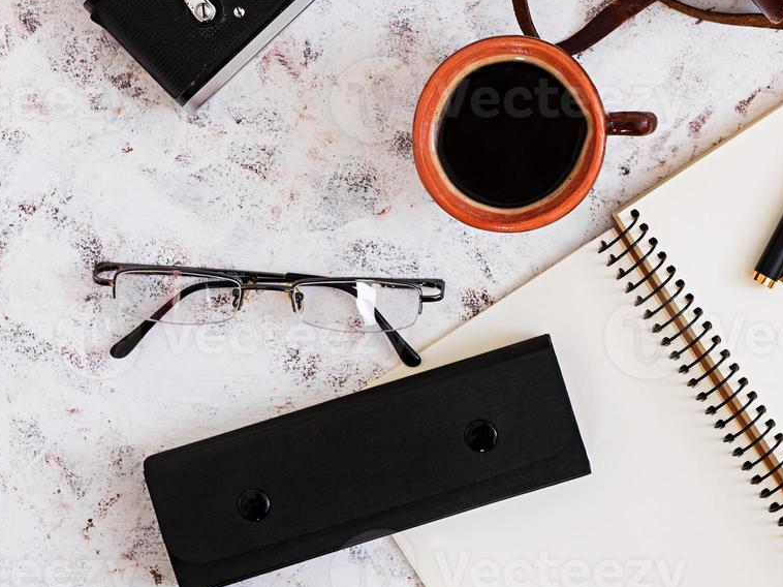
Can you estimate how wide the cup of coffee actually is?
a. 7.1 centimetres
b. 14.5 centimetres
c. 3.5 centimetres
-> a
Bigger object, the black rectangular eyeglass case seen at (365, 465) or the eyeglasses? answer pls
a. the eyeglasses
b. the black rectangular eyeglass case
-> b
I'm wondering how far the black rectangular eyeglass case seen at (365, 465) is from the eyeglasses seen at (232, 289).
a. 4.6 centimetres
b. 30.0 centimetres
c. 8.6 centimetres
d. 16.1 centimetres
-> c
